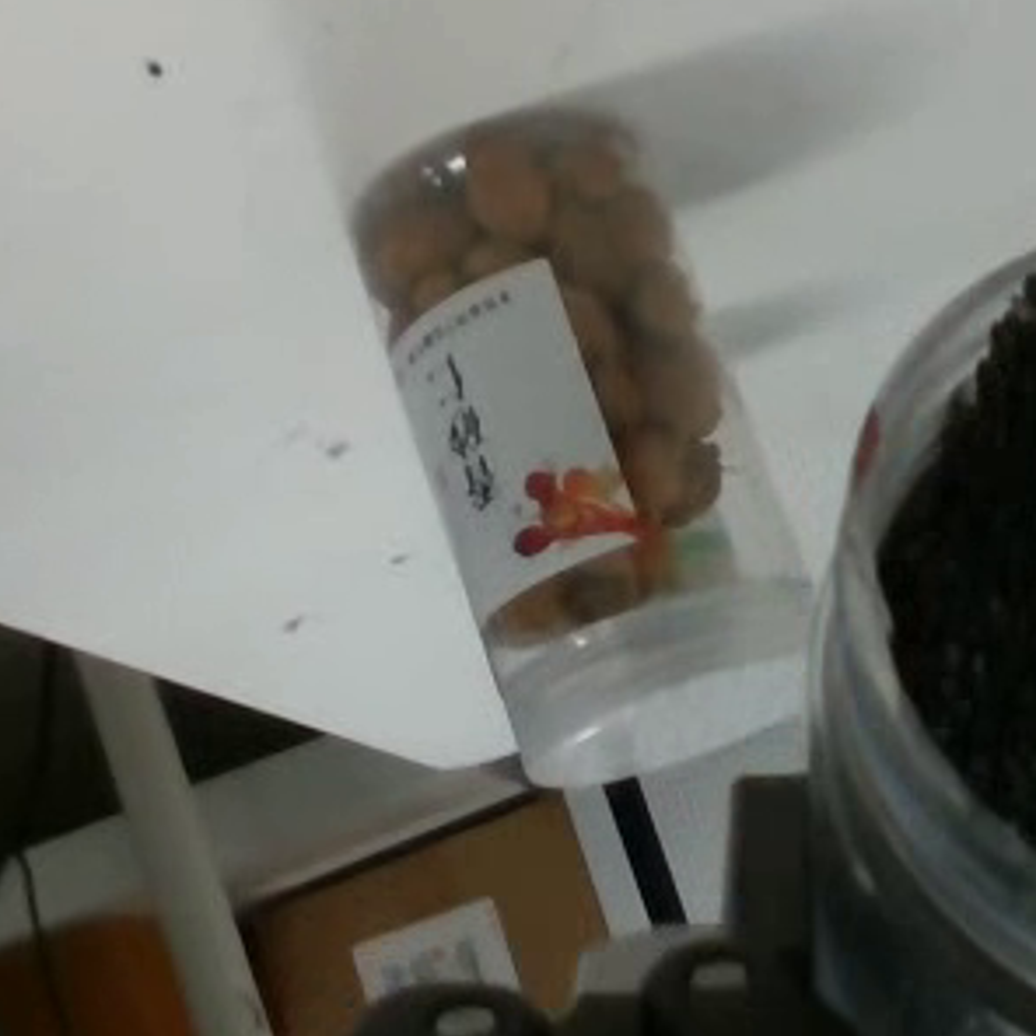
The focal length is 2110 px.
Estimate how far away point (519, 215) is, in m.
0.402
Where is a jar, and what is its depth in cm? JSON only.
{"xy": [617, 530], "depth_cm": 38.5}
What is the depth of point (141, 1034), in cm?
129.1
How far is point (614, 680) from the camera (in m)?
0.380
